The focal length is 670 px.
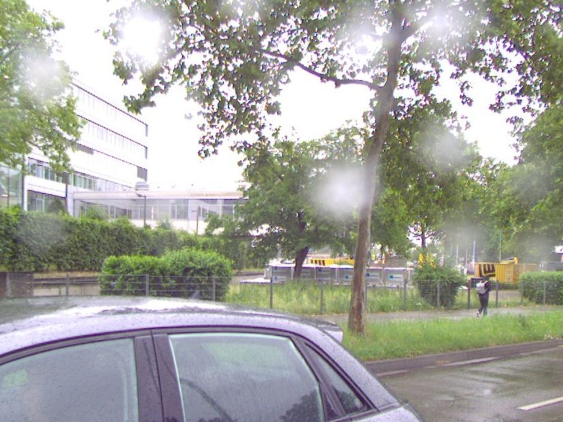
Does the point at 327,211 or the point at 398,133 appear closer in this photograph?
the point at 398,133

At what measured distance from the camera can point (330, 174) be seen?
34533 millimetres

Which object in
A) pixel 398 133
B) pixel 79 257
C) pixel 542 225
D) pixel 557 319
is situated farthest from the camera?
pixel 542 225

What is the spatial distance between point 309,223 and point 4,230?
57.1 ft

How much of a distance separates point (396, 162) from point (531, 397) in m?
8.74

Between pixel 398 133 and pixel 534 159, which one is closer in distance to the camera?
pixel 398 133

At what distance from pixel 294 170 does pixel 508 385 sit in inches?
1023

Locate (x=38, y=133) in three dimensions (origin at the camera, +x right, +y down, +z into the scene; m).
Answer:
(-12.04, -3.69, 33.03)

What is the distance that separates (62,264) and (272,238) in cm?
1493

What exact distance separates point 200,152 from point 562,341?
923 centimetres

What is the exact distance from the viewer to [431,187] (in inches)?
630

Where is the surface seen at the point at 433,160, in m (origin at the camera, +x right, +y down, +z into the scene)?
(3.78, -1.19, 17.50)

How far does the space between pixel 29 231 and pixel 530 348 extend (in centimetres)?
1441

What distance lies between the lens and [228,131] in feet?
43.6

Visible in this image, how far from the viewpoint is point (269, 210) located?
33.2 metres

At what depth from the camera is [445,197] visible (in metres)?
18.1

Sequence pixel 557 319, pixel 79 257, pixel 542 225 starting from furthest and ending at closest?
pixel 542 225 → pixel 79 257 → pixel 557 319

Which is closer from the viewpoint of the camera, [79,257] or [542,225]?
[79,257]

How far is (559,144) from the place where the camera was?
25.6 meters

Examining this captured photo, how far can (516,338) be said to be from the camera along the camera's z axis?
14764mm

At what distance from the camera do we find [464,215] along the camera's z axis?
53847 millimetres

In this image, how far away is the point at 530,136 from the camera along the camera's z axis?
25.2 m

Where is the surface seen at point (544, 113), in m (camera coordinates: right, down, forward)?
(9.24, -3.27, 25.09)
